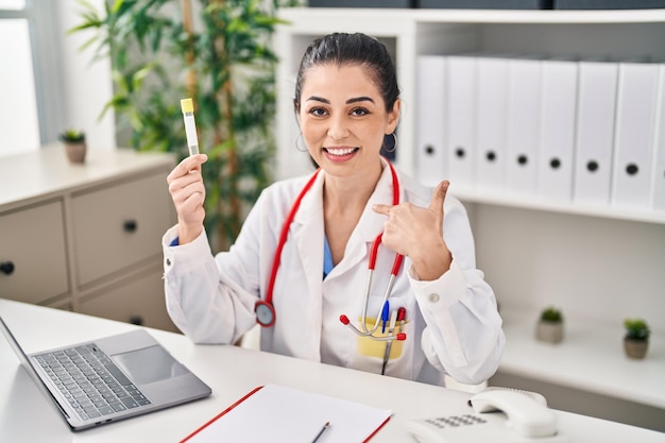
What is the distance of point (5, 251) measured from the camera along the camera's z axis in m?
1.89

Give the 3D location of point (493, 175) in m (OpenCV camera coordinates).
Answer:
(0.44, -0.12, 2.12)

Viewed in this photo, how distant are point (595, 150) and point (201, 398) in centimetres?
121

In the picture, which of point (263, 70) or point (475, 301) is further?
point (263, 70)

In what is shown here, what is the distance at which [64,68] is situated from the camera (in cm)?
274

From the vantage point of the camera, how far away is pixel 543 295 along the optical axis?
2.39m

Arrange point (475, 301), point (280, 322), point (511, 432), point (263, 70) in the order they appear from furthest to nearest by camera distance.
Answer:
point (263, 70), point (280, 322), point (475, 301), point (511, 432)

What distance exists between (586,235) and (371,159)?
1002 mm

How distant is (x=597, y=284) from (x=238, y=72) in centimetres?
142

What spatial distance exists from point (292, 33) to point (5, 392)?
1.38 meters

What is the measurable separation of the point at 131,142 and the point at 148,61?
35 cm

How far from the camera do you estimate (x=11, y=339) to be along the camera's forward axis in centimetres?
135

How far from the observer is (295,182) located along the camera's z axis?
1.72 m

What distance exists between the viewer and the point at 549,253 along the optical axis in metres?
2.35

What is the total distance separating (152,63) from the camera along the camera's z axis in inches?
100

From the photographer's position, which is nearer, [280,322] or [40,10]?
[280,322]

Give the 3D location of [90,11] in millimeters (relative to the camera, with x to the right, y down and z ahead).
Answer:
(-789, -687, 2543)

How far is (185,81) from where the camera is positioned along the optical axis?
2.77m

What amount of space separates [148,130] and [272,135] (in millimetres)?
482

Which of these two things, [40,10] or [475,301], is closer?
[475,301]

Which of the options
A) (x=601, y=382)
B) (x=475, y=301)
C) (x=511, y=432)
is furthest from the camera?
(x=601, y=382)

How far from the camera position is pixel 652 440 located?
115cm

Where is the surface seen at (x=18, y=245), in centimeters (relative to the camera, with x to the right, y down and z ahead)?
(-78, 6, 193)
